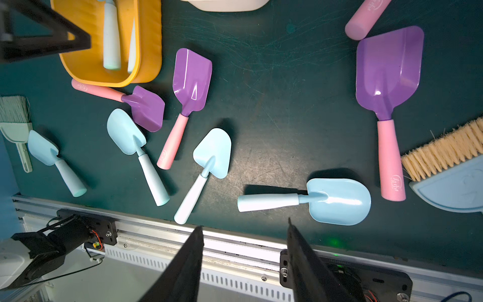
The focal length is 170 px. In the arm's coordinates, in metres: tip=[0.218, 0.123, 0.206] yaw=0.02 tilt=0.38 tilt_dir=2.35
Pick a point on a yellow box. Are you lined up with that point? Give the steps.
Yellow box: pixel (83, 11)
Where the gripper would land: (274, 152)
Error right in the picture ≈ -0.335 m
Error up in the picture ≈ 0.220 m
Picture right, in the arm's axes = (cos(yaw), sin(yaw)) = (cos(0.02), sin(0.02)) = (1.000, 0.020)
Picture up, in the arm's axes = (-sin(yaw), cos(yaw)) = (-0.020, 1.000)
Move = error right · picture right + error up · picture up = -0.335 · (1.000, 0.020) + 0.220 · (-0.020, 1.000) = (-0.339, 0.213) m
Target = tip + move = (0.218, 0.123) + (-0.339, 0.213) = (-0.121, 0.336) m
Distance to move = √((-0.339)² + 0.213²) = 0.400 m
Lined up (within 0.02 m)? 0.400 ≥ 0.02, so no
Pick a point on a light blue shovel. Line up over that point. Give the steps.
Light blue shovel: pixel (337, 199)
Where the gripper would land: (274, 152)
Error right in the picture ≈ 0.102 m
Error up in the picture ≈ -0.062 m
Picture right, in the arm's axes = (cos(yaw), sin(yaw)) = (cos(0.02), sin(0.02)) = (1.000, 0.020)
Picture up, in the arm's axes = (-sin(yaw), cos(yaw)) = (-0.020, 1.000)
Move = error right · picture right + error up · picture up = 0.102 · (1.000, 0.020) + (-0.062) · (-0.020, 1.000) = (0.103, -0.060) m
Target = tip + move = (0.218, 0.123) + (0.103, -0.060) = (0.321, 0.063) m
Distance to move = √(0.103² + (-0.060)²) = 0.119 m
Lined up before moving (within 0.02 m)? 0.119 ≥ 0.02, so no
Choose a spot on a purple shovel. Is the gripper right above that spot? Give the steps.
Purple shovel: pixel (390, 53)
Where the gripper would land: (274, 152)
Error right in the picture ≈ 0.138 m
Error up in the picture ≈ 0.129 m
Picture right, in the arm's axes = (cos(yaw), sin(yaw)) = (cos(0.02), sin(0.02)) = (1.000, 0.020)
Picture up, in the arm's axes = (-sin(yaw), cos(yaw)) = (-0.020, 1.000)
Move = error right · picture right + error up · picture up = 0.138 · (1.000, 0.020) + 0.129 · (-0.020, 1.000) = (0.135, 0.132) m
Target = tip + move = (0.218, 0.123) + (0.135, 0.132) = (0.353, 0.255) m
Distance to move = √(0.135² + 0.132²) = 0.189 m
Lined up (within 0.02 m)? 0.189 ≥ 0.02, so no
